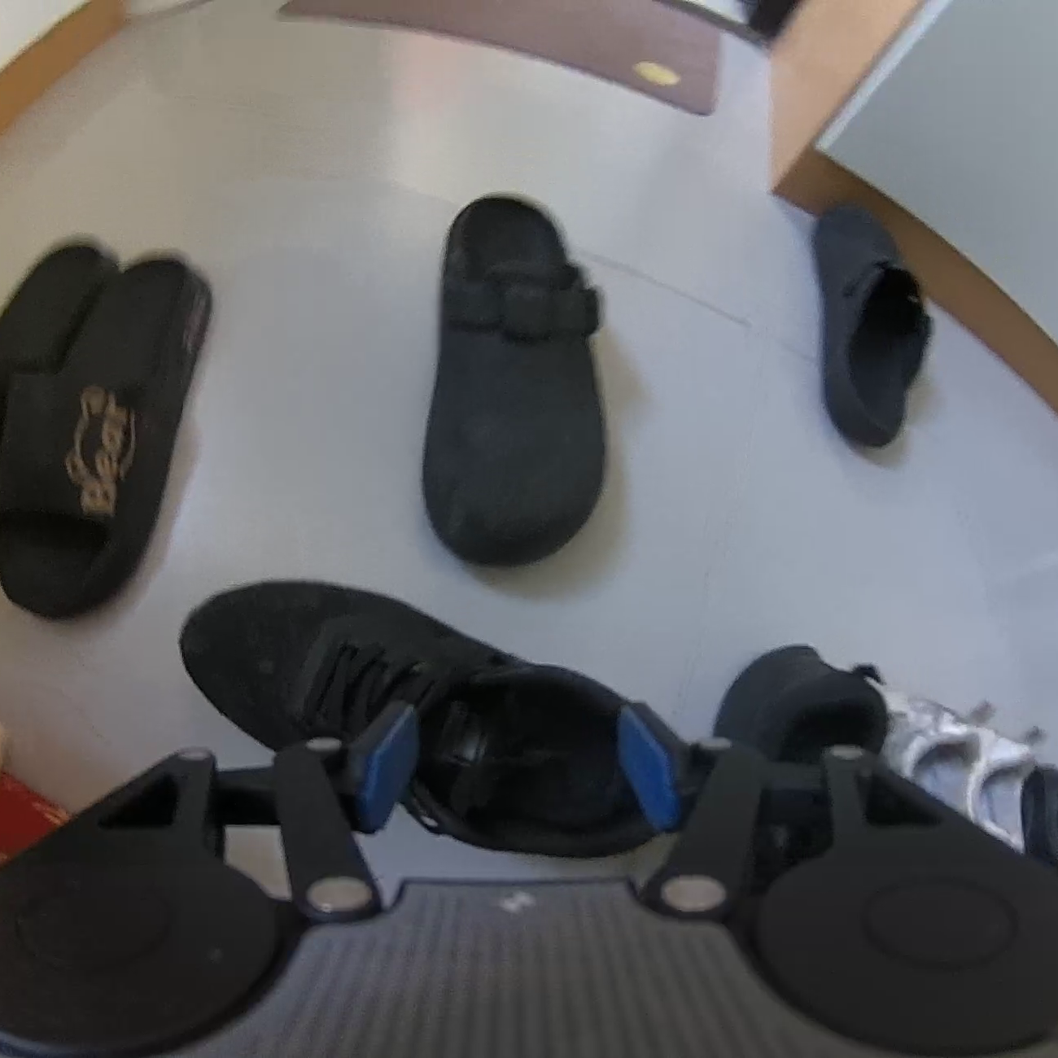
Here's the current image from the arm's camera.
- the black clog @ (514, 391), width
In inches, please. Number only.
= 4.4
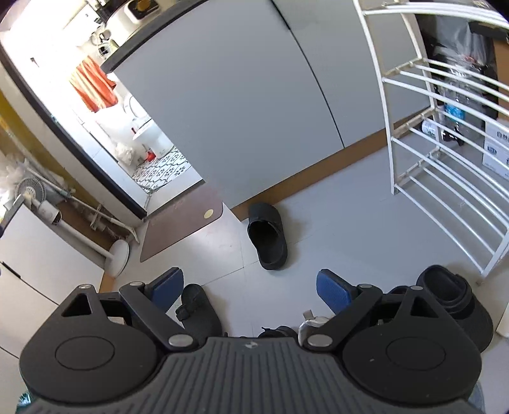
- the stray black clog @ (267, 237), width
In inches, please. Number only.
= 4.3
